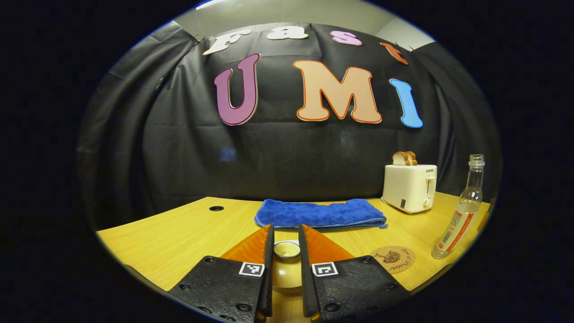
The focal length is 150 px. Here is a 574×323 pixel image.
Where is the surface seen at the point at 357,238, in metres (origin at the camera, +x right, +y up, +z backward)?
(0.138, -0.173, -0.237)

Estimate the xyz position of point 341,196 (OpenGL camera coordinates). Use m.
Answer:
(0.193, -0.139, -0.516)

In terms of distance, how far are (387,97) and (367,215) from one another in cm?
52.4

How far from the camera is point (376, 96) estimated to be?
437 millimetres

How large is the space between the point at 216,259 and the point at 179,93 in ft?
2.472

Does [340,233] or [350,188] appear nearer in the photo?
[340,233]

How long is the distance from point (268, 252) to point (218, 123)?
22.52 inches

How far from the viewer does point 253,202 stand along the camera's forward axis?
0.537m

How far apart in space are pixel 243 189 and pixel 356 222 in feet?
1.418

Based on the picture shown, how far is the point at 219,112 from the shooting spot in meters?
0.504

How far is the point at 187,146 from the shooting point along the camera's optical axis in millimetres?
501

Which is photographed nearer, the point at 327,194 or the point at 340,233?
the point at 340,233

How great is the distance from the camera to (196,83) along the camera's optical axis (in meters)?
0.472

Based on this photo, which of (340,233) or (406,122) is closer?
(340,233)

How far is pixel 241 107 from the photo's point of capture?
17.28 inches

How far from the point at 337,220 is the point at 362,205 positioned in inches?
5.20

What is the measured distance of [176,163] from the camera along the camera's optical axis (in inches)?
18.78

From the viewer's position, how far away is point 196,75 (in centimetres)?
46.6

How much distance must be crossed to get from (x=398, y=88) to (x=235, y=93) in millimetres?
701

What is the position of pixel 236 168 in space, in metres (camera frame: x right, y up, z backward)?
(-0.208, -0.015, -0.532)

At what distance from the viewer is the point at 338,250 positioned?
0.278 ft
